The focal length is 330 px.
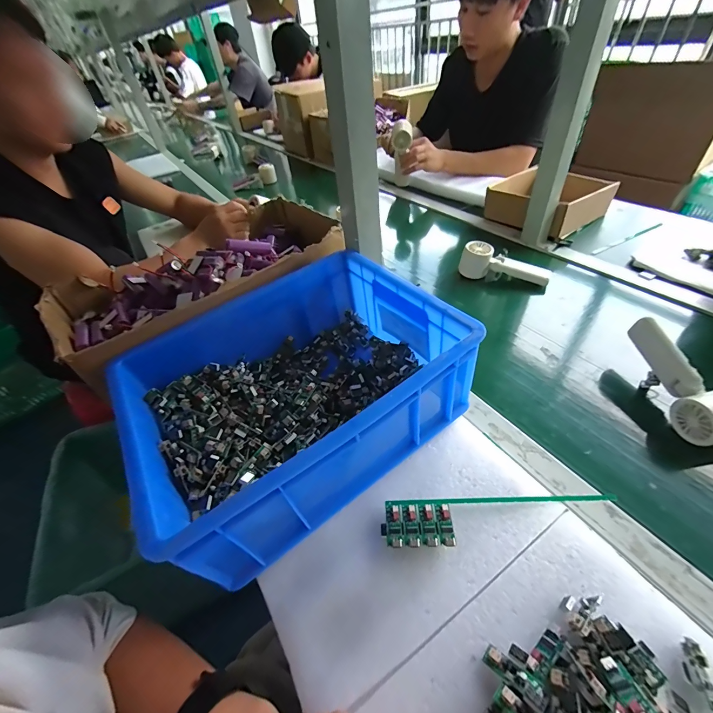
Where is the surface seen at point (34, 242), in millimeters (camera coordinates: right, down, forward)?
(-687, -244, 712)

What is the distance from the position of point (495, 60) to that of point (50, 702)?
140.8 cm

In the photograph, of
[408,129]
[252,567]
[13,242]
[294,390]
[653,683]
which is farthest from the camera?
[408,129]

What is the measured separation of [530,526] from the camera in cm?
31.3

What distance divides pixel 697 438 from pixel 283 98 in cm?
170.3

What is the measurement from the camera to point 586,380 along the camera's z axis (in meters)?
0.472

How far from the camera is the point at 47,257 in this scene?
2.475 feet

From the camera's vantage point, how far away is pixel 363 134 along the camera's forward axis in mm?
392

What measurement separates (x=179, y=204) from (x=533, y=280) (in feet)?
3.282

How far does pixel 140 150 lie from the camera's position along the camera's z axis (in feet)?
6.577

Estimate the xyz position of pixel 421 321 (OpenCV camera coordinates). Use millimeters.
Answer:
(78, -43, 402)

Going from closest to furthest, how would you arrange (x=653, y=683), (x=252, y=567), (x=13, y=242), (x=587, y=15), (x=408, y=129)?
1. (x=653, y=683)
2. (x=252, y=567)
3. (x=587, y=15)
4. (x=13, y=242)
5. (x=408, y=129)

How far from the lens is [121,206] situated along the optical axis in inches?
35.83

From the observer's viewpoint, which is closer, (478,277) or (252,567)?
(252,567)

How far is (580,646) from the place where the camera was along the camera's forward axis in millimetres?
247

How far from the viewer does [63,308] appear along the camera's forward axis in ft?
1.666

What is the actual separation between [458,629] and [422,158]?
1022 mm

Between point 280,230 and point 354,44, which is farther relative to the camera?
point 280,230

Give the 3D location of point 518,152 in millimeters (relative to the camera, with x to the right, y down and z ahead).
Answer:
(475, -601, 980)

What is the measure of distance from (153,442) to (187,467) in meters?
0.044

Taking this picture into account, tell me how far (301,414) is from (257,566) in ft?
0.502

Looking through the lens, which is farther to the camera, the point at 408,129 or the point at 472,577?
the point at 408,129

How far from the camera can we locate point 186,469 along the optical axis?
1.057 ft
